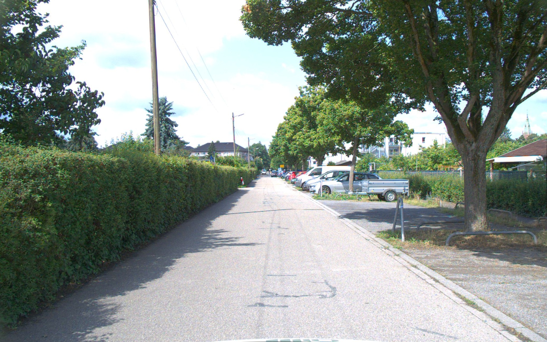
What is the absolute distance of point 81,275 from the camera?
6.23 metres

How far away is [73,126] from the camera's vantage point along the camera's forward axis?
774 centimetres

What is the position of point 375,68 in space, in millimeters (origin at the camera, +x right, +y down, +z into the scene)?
(3227, -3155, 15294)

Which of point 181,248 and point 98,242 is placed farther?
point 181,248

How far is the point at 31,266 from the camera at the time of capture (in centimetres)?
489

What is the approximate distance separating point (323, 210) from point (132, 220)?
10.1 meters

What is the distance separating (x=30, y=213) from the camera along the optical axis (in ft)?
15.7

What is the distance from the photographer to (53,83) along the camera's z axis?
8045 millimetres

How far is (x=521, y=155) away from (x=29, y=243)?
21648 mm

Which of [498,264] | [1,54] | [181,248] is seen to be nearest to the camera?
[1,54]

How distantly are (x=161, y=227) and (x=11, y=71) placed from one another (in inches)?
197

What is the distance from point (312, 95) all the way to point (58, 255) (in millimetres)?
35776

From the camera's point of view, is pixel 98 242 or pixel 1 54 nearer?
pixel 1 54

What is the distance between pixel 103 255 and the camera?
7.18 metres

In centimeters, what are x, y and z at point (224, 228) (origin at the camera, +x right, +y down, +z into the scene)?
(-135, 147, 1164)

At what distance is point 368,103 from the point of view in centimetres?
1553

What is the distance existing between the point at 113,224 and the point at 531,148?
20970mm

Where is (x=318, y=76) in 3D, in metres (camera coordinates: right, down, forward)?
(1.27, -2.70, 14.28)

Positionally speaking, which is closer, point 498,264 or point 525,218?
point 498,264

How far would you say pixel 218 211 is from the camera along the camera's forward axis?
16289 mm

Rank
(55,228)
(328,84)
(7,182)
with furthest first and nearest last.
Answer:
(328,84), (55,228), (7,182)

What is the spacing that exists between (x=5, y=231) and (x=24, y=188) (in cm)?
46

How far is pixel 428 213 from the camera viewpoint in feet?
54.2
